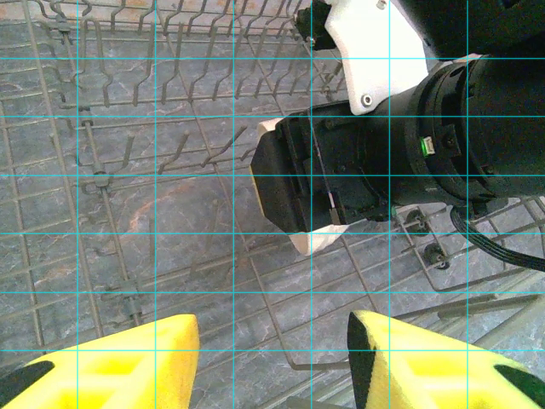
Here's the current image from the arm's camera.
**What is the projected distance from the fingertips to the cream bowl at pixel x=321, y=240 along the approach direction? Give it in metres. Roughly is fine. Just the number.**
0.11

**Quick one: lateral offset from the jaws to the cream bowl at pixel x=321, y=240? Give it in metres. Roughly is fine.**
0.03 to the right

